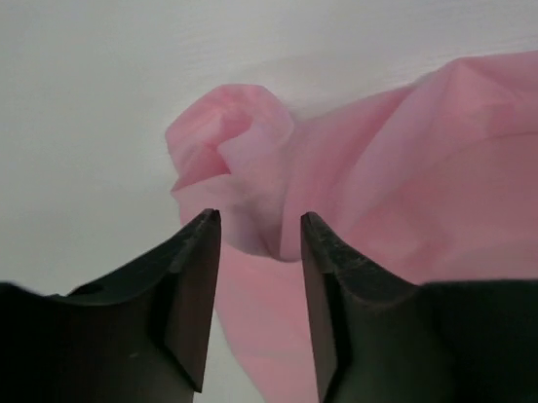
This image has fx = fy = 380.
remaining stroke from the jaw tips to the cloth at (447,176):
11 cm
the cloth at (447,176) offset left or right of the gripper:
right 14 cm
